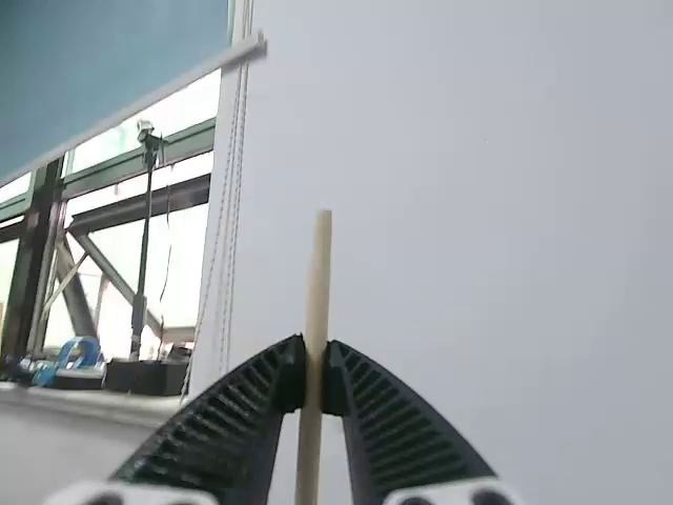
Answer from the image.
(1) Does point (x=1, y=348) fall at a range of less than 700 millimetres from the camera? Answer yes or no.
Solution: no
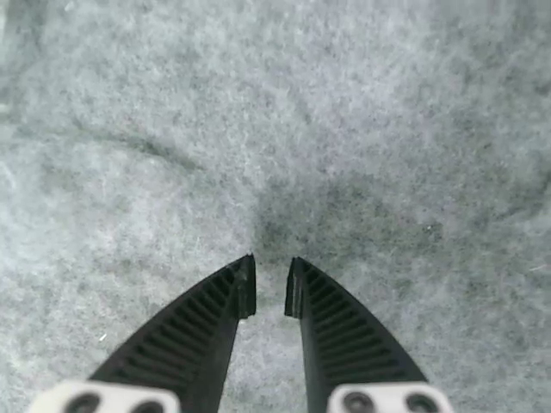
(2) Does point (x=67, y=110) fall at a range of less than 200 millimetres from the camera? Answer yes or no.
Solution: yes
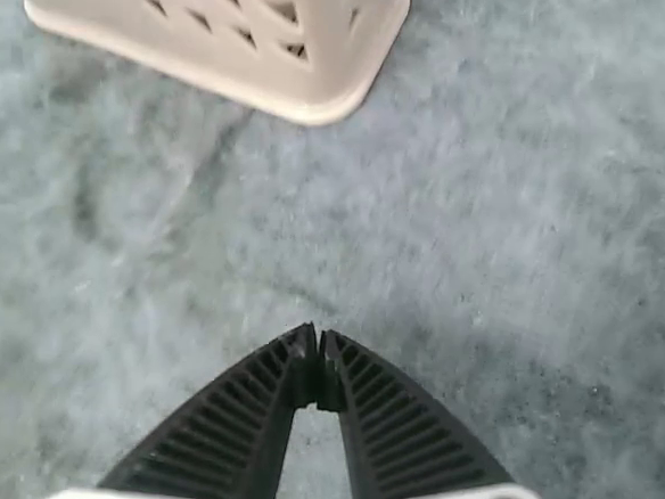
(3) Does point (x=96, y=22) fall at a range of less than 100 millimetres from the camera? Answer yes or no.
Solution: no
